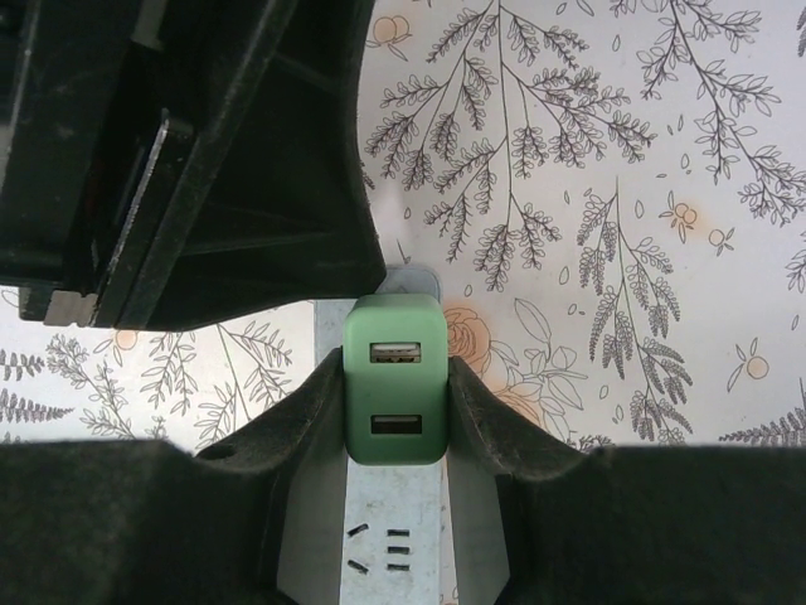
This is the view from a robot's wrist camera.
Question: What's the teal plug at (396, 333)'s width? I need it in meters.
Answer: 0.025 meters

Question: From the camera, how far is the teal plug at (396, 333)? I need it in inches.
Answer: 4.7 inches

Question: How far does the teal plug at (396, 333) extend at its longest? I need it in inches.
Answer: 1.7 inches

